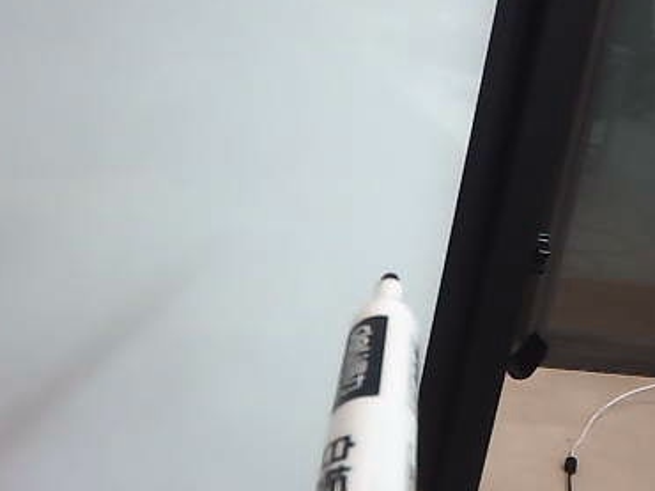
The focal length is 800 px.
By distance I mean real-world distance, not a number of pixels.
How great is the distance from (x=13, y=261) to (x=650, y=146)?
1929 mm

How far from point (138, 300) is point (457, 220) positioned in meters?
0.15

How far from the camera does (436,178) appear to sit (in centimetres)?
35.4

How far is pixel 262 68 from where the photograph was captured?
0.33 meters

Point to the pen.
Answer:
(356, 483)

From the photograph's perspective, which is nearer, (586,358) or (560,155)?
(560,155)

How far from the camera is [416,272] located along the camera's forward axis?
0.37m

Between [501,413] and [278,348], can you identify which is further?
[501,413]

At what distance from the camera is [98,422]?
393 mm

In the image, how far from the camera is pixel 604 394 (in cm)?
199.0

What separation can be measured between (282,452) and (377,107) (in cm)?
17.9

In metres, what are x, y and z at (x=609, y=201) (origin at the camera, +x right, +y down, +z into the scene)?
(0.744, -0.117, 2.060)

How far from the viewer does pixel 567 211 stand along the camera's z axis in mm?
2062

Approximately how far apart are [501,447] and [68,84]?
1534 millimetres

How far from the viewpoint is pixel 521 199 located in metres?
0.34

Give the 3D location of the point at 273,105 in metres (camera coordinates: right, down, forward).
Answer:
(-0.022, -0.058, 0.339)

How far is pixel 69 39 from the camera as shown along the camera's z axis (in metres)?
0.33
